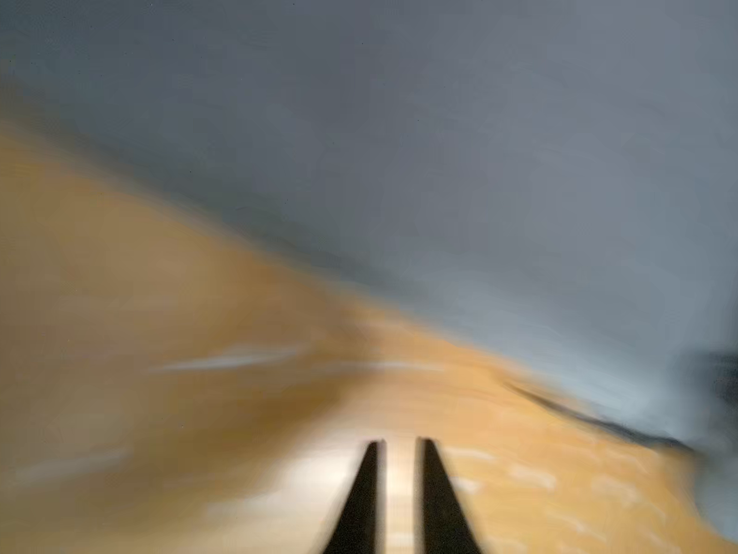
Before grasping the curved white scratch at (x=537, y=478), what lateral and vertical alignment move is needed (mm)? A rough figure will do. 76 mm to the right and 68 mm down to line up with the curved white scratch at (x=537, y=478).
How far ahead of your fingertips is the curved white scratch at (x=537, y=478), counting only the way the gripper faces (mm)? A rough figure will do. The curved white scratch at (x=537, y=478): 33 mm.
